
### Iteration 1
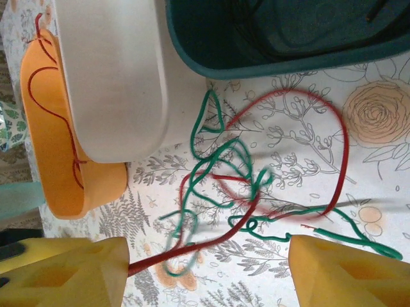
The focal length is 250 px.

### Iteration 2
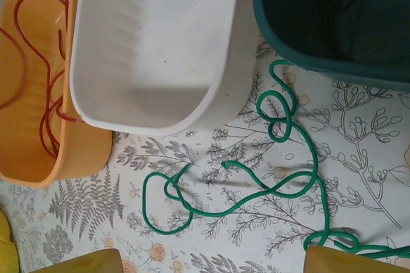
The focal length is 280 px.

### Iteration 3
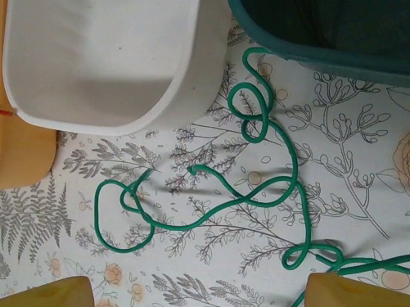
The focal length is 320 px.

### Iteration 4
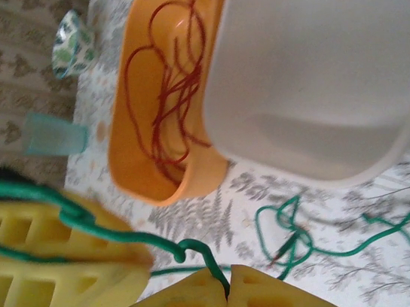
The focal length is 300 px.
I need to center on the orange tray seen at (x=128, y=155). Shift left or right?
left
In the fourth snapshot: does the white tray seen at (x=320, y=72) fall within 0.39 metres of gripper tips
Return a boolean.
true
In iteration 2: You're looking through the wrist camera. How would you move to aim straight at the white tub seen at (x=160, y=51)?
left by 0.049 metres / up by 0.051 metres
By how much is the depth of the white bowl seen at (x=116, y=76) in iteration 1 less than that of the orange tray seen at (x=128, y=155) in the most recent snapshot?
0.064 metres
